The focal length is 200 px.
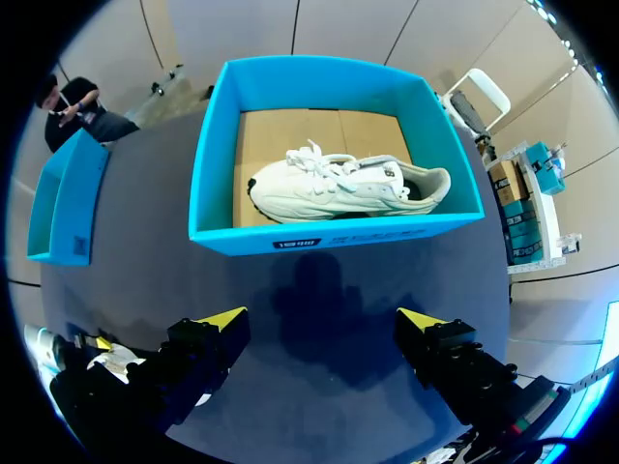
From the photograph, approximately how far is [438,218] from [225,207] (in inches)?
11.17

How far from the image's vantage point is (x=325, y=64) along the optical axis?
0.255m

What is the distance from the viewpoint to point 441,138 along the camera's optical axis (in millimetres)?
286

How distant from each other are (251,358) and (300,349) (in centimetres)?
8.1

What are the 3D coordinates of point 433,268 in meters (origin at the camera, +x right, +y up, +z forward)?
(0.215, -0.060, 0.352)

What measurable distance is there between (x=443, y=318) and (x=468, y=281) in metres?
0.108

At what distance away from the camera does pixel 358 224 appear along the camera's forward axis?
0.630 ft

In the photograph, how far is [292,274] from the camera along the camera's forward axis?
0.309 meters

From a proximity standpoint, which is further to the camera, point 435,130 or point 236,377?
point 435,130

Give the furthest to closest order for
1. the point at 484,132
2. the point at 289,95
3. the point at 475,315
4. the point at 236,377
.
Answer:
the point at 484,132 → the point at 475,315 → the point at 289,95 → the point at 236,377

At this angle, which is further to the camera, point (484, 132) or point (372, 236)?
point (484, 132)

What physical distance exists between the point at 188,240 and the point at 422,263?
41.9cm

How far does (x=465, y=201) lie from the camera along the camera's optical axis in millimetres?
260

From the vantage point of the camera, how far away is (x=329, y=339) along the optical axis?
297 mm

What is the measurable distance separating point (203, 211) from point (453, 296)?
1.485 ft

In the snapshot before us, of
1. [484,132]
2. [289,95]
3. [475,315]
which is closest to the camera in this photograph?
[289,95]

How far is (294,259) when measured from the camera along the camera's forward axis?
0.313 metres

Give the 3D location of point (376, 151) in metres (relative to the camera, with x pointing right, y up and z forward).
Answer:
(0.108, 0.174, 0.374)

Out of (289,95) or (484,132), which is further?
(484,132)

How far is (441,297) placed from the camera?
0.343 meters

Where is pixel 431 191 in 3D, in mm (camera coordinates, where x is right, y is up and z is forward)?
(166, 70, 275)

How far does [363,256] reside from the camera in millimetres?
332

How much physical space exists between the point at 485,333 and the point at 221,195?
0.632 m
